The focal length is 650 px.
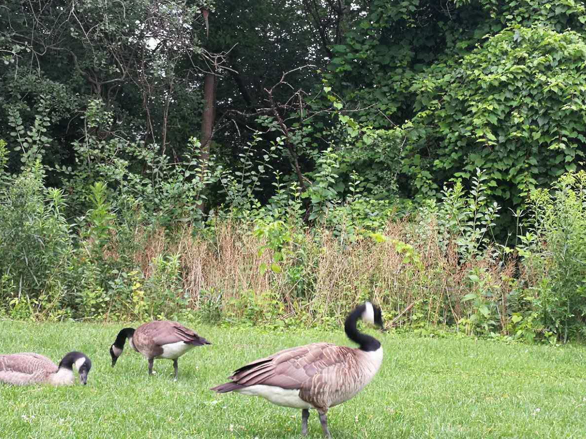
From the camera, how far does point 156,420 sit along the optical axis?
5.06m

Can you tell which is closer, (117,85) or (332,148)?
(332,148)

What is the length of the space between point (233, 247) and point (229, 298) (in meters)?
1.24

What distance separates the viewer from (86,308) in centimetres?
1093

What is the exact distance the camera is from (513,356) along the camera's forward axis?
8.45 meters

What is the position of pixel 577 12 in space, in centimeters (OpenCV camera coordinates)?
(625, -455, 1437)

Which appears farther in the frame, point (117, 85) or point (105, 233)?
point (117, 85)

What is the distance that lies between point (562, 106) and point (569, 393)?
8.08 m

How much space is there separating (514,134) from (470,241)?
10.2 feet

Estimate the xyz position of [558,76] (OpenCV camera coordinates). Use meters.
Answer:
(5.34, -2.89, 13.14)

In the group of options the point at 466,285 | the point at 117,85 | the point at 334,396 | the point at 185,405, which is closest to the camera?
the point at 334,396

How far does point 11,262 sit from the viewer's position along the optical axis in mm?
10976

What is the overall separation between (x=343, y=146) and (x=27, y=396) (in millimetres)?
11251

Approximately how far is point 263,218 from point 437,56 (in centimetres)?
724

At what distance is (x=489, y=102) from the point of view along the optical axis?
13.7 metres

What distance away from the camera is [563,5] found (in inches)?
566

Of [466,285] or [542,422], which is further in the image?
[466,285]

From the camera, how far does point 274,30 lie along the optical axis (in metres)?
21.6

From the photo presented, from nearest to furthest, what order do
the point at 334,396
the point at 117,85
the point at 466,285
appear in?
the point at 334,396 < the point at 466,285 < the point at 117,85

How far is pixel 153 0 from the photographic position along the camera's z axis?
1436 cm

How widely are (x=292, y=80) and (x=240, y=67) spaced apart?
1722 millimetres

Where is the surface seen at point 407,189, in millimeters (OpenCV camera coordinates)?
(2824, -741, 16074)

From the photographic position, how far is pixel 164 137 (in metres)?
14.6
